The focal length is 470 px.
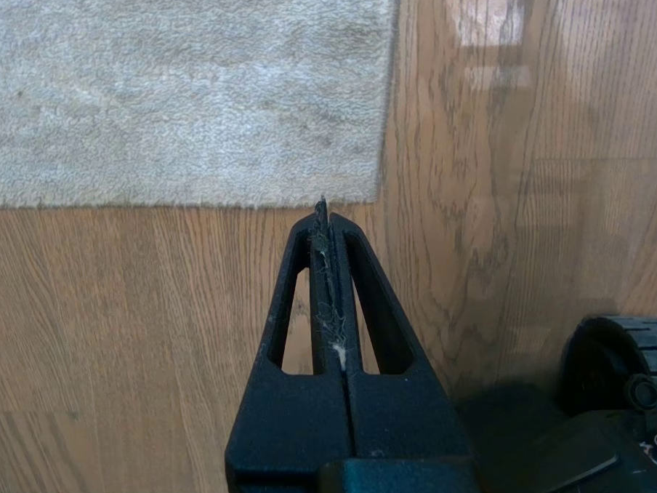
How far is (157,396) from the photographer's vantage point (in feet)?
1.895

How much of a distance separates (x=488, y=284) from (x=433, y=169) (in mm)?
151

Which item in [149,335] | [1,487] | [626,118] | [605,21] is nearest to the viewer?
[605,21]

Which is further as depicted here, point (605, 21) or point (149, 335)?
point (149, 335)

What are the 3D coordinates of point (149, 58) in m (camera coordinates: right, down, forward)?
(-0.162, -0.169, 0.410)

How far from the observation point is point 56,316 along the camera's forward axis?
524mm

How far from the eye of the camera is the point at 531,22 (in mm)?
431

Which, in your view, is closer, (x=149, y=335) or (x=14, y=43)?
(x=14, y=43)

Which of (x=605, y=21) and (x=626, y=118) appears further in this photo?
(x=626, y=118)

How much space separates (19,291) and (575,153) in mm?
615

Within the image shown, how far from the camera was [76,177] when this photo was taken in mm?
448

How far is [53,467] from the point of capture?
24.40 inches

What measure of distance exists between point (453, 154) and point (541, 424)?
273 mm

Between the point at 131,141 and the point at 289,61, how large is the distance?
0.169 m

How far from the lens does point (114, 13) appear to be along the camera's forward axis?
1.293 ft

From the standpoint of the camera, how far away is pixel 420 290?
1.760ft

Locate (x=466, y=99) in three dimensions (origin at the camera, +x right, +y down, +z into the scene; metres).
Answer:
(0.127, -0.138, 0.455)

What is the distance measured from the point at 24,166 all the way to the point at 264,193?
244mm

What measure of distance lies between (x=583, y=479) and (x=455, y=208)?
0.855 feet

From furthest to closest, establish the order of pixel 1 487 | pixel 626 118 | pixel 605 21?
pixel 1 487, pixel 626 118, pixel 605 21

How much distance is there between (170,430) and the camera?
600 mm

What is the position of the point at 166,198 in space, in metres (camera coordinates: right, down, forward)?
(-0.163, -0.047, 0.457)

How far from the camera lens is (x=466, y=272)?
53.0cm
